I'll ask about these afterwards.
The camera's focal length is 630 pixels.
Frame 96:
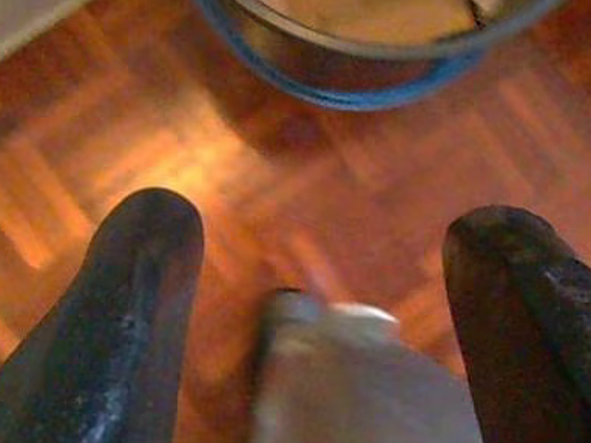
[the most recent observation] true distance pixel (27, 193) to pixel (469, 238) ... 640 mm.
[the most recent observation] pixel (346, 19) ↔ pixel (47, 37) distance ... 339 mm.
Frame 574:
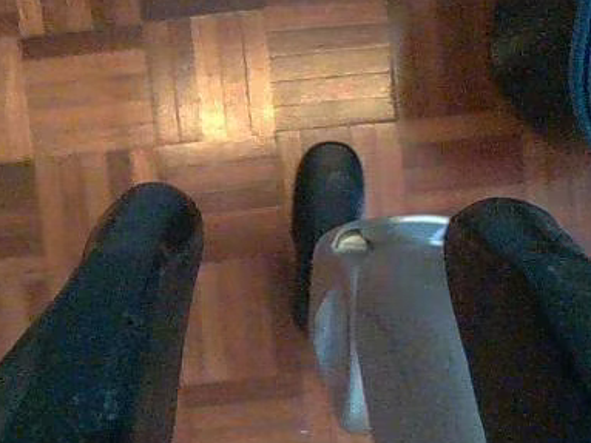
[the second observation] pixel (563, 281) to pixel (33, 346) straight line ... 60 mm.
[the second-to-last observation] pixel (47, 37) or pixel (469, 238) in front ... Pixel (469, 238).
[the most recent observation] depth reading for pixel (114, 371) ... 61 mm.
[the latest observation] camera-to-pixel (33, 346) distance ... 64 mm.
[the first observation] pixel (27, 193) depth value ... 655 mm.
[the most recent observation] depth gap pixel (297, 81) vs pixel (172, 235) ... 527 mm.
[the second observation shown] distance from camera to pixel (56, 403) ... 58 mm.
